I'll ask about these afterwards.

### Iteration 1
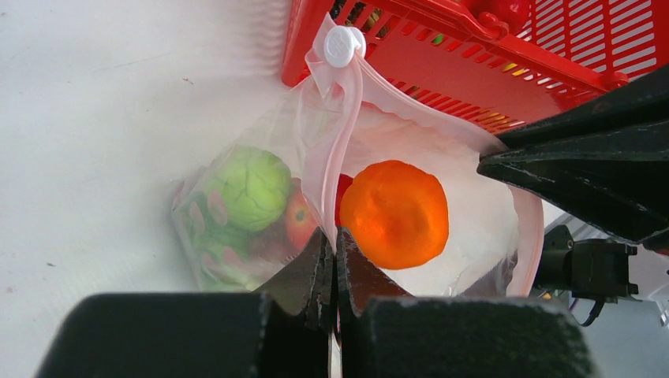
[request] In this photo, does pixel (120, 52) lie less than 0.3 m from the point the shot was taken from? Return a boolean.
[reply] false

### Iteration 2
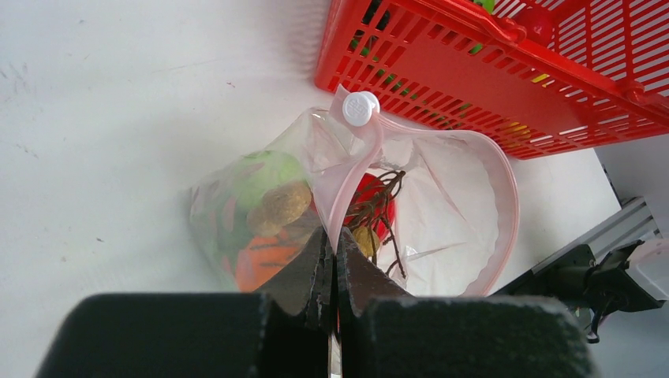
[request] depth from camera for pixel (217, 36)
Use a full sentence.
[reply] The range from the camera to pixel (217, 36) is 0.449 m.
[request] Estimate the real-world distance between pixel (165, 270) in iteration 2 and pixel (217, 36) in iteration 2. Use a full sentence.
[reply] The vector from pixel (165, 270) in iteration 2 to pixel (217, 36) in iteration 2 has a length of 0.302 m.
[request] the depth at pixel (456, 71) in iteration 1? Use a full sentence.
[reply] The scene depth at pixel (456, 71) in iteration 1 is 0.338 m.
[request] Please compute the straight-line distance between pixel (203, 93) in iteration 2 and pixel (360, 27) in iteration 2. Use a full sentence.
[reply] Going straight from pixel (203, 93) in iteration 2 to pixel (360, 27) in iteration 2 covers 0.220 m.
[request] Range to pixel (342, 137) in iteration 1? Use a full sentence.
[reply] From the lens, pixel (342, 137) in iteration 1 is about 0.143 m away.
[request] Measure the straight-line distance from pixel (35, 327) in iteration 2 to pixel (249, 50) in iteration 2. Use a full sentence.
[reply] The real-world distance between pixel (35, 327) in iteration 2 and pixel (249, 50) in iteration 2 is approximately 0.389 m.
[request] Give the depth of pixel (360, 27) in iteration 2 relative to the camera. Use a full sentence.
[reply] The range from the camera to pixel (360, 27) in iteration 2 is 0.321 m.
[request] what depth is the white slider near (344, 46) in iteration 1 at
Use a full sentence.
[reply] Relative to the camera, the white slider near (344, 46) in iteration 1 sits at a depth of 0.141 m.
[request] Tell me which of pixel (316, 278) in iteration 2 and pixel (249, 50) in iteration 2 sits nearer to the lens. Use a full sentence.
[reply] Between pixel (249, 50) in iteration 2 and pixel (316, 278) in iteration 2, the nearer to the camera turns out to be pixel (316, 278) in iteration 2.
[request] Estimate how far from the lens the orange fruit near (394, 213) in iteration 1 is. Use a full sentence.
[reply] The distance between the lens and the orange fruit near (394, 213) in iteration 1 is 0.207 m.
